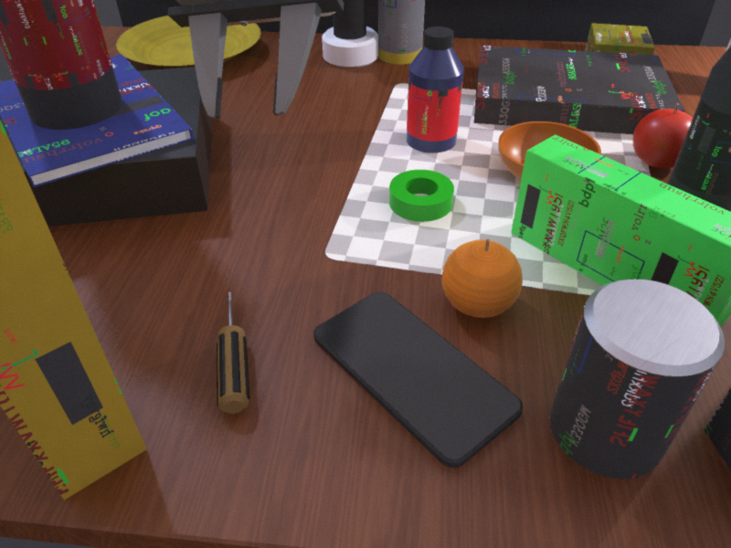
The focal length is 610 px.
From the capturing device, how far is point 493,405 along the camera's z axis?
42.1 centimetres

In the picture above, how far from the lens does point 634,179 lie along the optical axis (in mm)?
480

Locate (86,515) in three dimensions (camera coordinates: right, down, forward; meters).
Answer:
(-0.170, 0.147, 0.372)

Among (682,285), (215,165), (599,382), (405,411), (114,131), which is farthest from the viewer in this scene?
(215,165)

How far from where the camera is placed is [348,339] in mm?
467

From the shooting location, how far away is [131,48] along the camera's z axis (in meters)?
0.873

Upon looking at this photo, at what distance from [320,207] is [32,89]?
0.281 metres

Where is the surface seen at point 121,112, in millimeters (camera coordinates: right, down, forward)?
(-241, -159, 604)

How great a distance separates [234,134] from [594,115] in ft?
1.372

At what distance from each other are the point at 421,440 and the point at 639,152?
0.422 meters

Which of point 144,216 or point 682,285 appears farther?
point 144,216

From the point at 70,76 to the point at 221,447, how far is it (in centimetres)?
36.8

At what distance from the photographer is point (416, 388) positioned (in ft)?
1.416

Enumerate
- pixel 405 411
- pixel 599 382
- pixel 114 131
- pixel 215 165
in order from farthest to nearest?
1. pixel 215 165
2. pixel 114 131
3. pixel 405 411
4. pixel 599 382

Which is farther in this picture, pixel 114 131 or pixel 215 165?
pixel 215 165

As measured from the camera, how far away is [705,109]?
52.1 cm

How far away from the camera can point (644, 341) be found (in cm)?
32.8

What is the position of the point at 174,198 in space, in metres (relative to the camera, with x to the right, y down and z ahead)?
(-0.185, -0.073, 0.590)

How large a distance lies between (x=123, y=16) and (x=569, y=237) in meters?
0.969

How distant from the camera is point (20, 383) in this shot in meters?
0.315

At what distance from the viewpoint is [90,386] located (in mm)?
347

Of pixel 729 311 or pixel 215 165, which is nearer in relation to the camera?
pixel 729 311

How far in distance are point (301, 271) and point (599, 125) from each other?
408 mm
